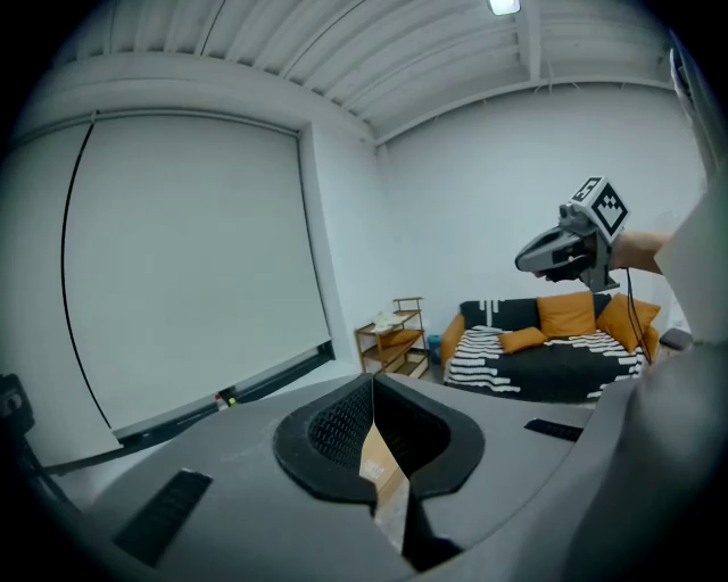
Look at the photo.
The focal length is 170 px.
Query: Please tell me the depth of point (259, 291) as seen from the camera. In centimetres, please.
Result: 104.3 centimetres.
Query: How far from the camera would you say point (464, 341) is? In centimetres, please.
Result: 137.0 centimetres.
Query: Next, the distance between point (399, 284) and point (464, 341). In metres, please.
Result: 0.919 metres.
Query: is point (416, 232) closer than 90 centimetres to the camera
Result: No.
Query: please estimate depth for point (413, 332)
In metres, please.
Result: 1.538 metres.
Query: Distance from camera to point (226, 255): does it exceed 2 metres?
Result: No.
